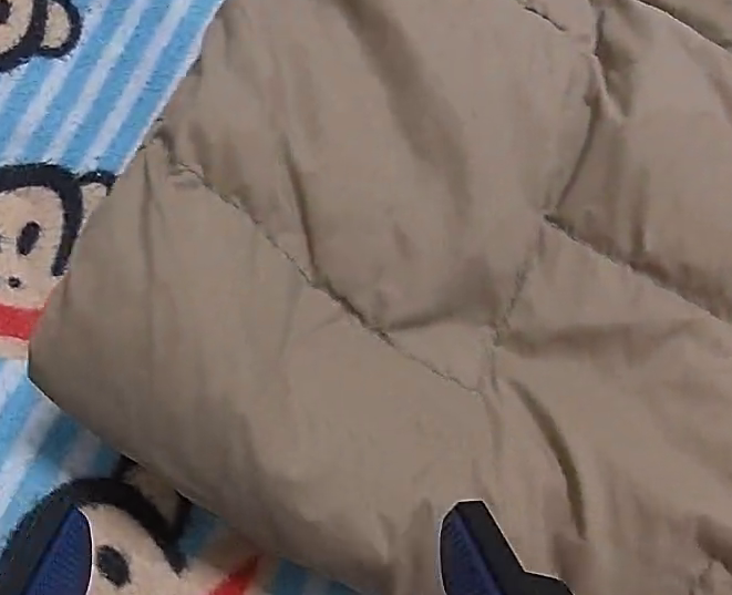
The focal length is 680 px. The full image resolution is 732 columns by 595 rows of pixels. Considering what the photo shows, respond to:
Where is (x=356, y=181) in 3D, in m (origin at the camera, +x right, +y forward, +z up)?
(-0.002, 0.171, 0.029)

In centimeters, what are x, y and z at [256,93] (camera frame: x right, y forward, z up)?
(-2.6, 16.4, 5.1)

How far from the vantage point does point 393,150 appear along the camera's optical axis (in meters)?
0.176

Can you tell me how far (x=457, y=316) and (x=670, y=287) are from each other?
0.258 ft

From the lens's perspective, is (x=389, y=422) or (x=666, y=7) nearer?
(x=389, y=422)

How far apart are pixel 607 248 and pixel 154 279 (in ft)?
0.464

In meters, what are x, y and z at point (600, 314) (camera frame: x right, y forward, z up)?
(0.074, 0.205, -0.004)

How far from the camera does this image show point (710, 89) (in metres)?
0.228

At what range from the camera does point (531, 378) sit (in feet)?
0.637

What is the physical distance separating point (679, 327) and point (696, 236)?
3.2 centimetres

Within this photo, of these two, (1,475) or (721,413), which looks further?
(721,413)

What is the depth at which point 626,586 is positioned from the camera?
0.176 metres

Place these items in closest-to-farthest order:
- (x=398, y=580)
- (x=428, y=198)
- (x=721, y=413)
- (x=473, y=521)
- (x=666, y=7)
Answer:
(x=473, y=521) → (x=398, y=580) → (x=428, y=198) → (x=721, y=413) → (x=666, y=7)

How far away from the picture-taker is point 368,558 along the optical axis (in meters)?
0.151

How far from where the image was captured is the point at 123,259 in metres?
0.145

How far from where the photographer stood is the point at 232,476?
14.6cm

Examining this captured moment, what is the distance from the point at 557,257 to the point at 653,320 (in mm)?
39

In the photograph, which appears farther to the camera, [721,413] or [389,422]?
[721,413]

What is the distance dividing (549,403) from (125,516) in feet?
0.407

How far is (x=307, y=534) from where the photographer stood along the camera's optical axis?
0.148 meters

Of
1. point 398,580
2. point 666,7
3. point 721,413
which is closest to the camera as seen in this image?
point 398,580

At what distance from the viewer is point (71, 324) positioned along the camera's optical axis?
0.142m

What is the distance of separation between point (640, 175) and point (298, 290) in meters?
0.126
